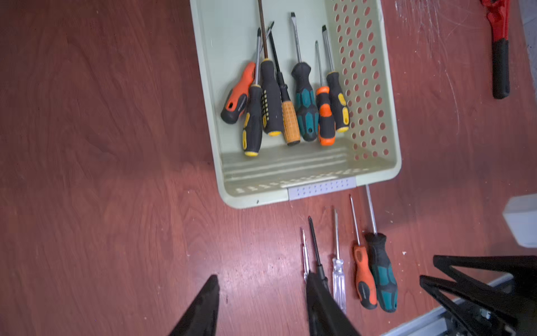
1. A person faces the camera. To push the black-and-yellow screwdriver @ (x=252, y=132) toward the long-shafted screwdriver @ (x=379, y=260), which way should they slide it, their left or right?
left
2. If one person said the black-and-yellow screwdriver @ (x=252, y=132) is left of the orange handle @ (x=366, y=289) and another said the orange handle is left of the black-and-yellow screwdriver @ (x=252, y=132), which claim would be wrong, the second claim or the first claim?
the second claim
